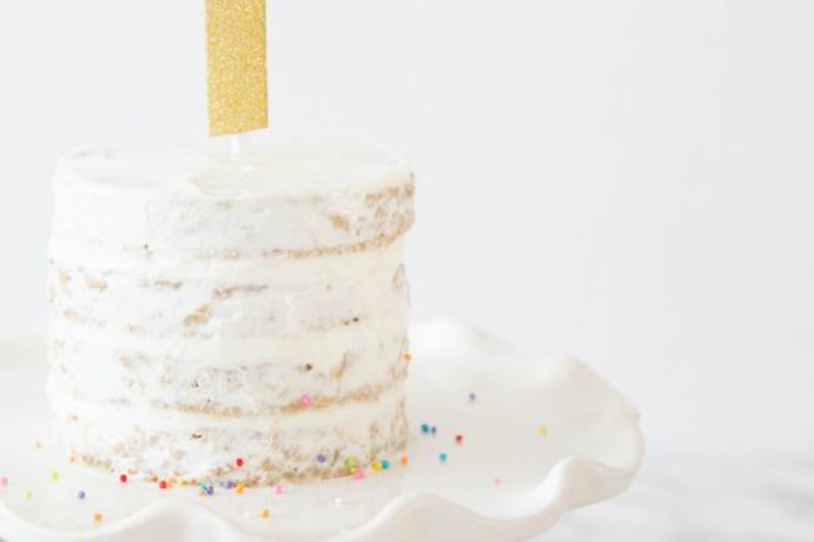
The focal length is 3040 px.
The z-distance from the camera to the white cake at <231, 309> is 874 millimetres.
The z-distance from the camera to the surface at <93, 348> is 892 millimetres.
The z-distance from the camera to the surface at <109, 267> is 884 millimetres.
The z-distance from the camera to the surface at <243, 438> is 882 millimetres.
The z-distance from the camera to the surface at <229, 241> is 870 millimetres.
